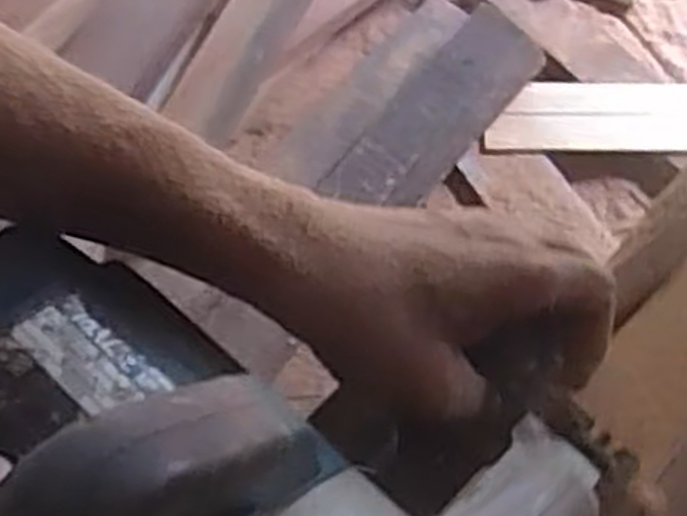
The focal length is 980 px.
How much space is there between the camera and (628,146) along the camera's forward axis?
1.27m

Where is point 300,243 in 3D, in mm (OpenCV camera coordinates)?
(-13, -5, 335)

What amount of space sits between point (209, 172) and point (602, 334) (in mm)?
163

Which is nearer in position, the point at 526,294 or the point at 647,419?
the point at 526,294

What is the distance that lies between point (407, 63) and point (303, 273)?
3.557 feet

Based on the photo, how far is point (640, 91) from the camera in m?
1.29

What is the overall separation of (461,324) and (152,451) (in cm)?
14.3

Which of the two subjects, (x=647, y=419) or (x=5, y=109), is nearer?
(x=5, y=109)

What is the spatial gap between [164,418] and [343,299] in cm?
10.3

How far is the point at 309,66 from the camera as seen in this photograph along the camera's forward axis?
149.5 cm

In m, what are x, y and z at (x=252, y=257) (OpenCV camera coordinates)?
(-0.029, 0.000, 0.337)

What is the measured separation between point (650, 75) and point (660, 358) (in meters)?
1.02

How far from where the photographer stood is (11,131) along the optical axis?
0.34 metres

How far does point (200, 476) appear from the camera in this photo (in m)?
0.24

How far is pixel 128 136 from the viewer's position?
1.105ft

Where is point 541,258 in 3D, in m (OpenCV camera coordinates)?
(0.073, 0.000, 0.354)

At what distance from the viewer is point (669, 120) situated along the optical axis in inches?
49.83

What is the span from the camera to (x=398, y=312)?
1.103 feet

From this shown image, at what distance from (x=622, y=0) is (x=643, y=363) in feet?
3.60

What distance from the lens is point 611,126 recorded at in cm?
128.4
